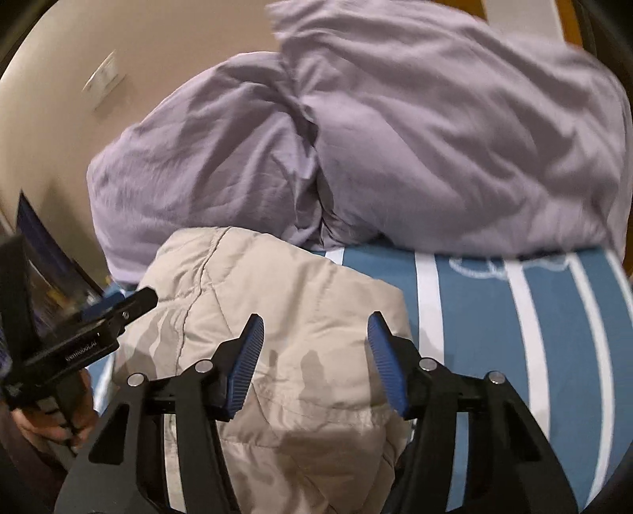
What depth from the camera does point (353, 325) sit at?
0.502 feet

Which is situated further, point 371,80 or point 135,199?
point 135,199

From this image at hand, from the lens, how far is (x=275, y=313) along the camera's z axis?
0.544 ft

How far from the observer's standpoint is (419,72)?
6.93 inches

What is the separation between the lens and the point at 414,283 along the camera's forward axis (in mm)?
292

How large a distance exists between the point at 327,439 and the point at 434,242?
26.2 centimetres

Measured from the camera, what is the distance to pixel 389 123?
22.9 cm

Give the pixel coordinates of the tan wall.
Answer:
(71,131)

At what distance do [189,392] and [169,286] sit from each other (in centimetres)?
17.4

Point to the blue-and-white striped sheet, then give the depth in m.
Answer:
[495,316], 0.225 m

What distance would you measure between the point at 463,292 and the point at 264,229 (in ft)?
0.957

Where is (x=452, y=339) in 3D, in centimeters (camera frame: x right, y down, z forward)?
(15.0, 9.1, 22.8)

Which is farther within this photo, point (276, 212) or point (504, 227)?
point (276, 212)

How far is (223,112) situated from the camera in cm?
27.0

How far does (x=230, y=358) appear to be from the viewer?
0.269 ft

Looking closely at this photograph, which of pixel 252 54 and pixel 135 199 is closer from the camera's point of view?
pixel 252 54

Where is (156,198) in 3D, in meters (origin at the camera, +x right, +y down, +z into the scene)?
(-0.260, -0.096, 0.327)

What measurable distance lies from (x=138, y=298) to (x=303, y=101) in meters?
0.273

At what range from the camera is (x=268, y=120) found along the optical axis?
0.305 metres
